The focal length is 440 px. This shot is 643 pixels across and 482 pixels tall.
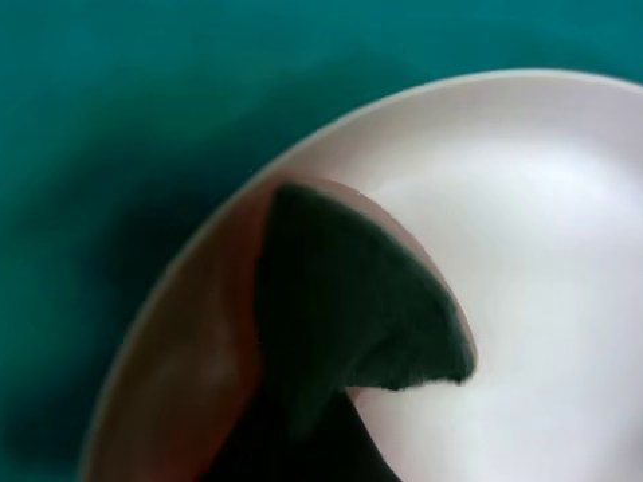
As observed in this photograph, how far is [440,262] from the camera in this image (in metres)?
0.10

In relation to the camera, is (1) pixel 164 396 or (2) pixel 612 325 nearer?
(1) pixel 164 396

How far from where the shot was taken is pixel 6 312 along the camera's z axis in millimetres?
89

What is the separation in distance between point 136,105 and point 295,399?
70mm

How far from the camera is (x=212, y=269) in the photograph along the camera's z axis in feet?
0.30

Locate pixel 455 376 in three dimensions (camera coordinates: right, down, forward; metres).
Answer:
(0.032, 0.033, 0.106)

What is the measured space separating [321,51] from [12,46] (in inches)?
2.63

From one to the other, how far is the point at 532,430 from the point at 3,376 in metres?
0.12

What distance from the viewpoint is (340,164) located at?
0.09 metres

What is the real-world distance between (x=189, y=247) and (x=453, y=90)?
0.212 ft

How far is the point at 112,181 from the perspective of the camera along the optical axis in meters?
0.09

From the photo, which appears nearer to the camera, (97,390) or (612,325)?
(97,390)

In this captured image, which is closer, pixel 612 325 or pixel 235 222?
pixel 235 222

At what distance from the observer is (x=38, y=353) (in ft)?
0.30

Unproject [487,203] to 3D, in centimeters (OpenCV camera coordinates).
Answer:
(3.8, -0.9, 10.2)

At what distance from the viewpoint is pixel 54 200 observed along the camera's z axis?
9.1cm

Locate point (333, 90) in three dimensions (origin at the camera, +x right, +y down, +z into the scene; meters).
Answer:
(0.003, -0.035, 0.103)

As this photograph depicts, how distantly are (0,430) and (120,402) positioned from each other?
0.091 feet

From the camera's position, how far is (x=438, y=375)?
0.10 m

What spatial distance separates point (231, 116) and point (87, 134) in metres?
0.03

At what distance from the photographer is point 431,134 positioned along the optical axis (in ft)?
0.32
